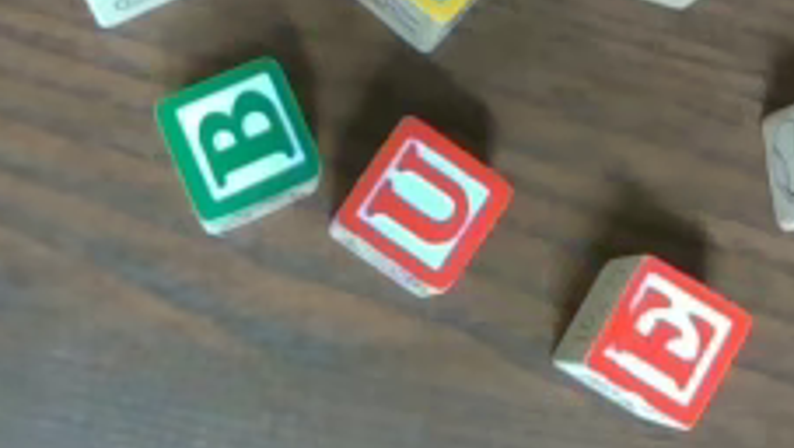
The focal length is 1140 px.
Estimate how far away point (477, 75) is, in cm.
29.1
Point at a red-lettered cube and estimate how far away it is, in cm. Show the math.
Position in the image: (655, 334)
Endpoints: (617, 404), (691, 277)
Span in pixels = √((691 - 617)² + (404 - 277)²) = 147 px
True span ≈ 3.3 cm
Distance from the camera = focal length · true span / span in pixels = 1140 · 3.3 / 147 = 25.6 cm
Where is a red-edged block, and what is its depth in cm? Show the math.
Position in the image: (431, 197)
Endpoints: (382, 269), (463, 154)
Span in pixels = √((463 - 382)² + (269 - 154)²) = 141 px
True span ≈ 3.2 cm
Distance from the camera = focal length · true span / span in pixels = 1140 · 3.2 / 141 = 25.9 cm
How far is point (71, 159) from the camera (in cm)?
28.2
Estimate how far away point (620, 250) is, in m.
0.287
